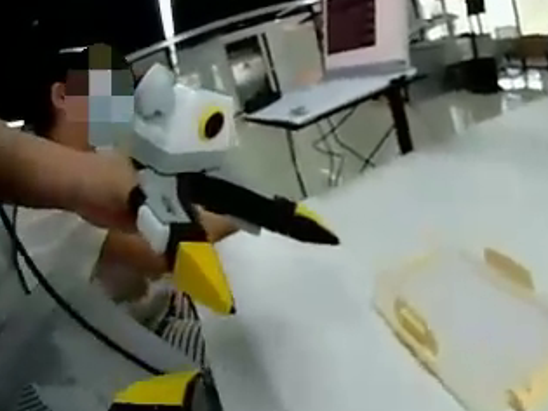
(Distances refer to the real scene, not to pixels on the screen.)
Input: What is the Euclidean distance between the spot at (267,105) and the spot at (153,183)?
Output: 23.6 in
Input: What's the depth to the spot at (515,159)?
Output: 19.2 in
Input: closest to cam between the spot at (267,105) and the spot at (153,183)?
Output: the spot at (153,183)
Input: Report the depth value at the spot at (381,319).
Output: 11.9 in
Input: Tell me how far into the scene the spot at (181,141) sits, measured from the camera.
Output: 10.7 in
